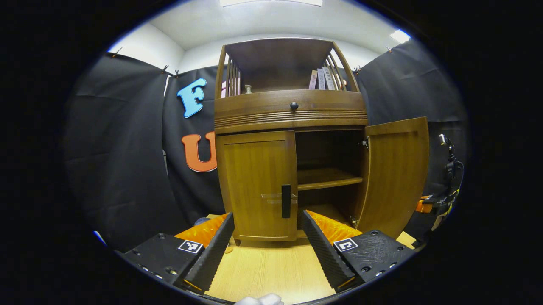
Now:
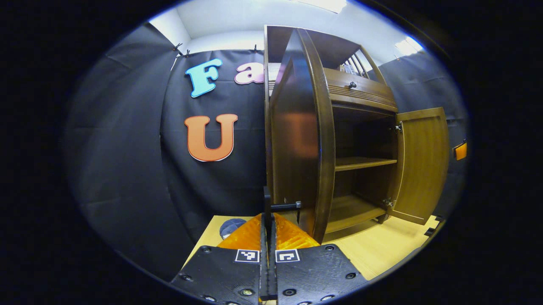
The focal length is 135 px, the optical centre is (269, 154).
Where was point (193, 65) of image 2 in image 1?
[183, 86]
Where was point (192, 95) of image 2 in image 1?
[185, 115]
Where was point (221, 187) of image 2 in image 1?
[214, 192]
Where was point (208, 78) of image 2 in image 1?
[195, 98]
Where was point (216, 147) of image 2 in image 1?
[208, 160]
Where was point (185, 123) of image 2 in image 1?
[182, 141]
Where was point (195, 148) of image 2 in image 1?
[192, 161]
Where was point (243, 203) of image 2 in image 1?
hidden
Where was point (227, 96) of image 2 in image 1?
[213, 114]
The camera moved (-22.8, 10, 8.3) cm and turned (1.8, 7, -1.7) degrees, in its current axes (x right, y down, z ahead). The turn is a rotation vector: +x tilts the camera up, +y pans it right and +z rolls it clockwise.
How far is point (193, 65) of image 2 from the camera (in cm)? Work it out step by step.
Same point in image 1: (183, 86)
Lens distortion: too large to triangulate
Depth by eye ≈ 62.8 cm
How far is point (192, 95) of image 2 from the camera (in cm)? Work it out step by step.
Same point in image 1: (185, 115)
Lens distortion: too large to triangulate
Depth by eye ≈ 65.5 cm
